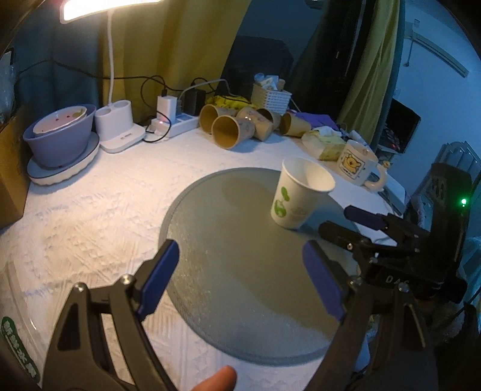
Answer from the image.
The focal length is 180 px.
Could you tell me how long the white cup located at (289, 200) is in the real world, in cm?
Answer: about 9.6 cm
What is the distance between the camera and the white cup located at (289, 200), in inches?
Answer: about 8.5 in
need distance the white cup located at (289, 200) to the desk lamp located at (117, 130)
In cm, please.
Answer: about 36.0 cm
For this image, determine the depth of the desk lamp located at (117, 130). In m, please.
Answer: about 0.311 m
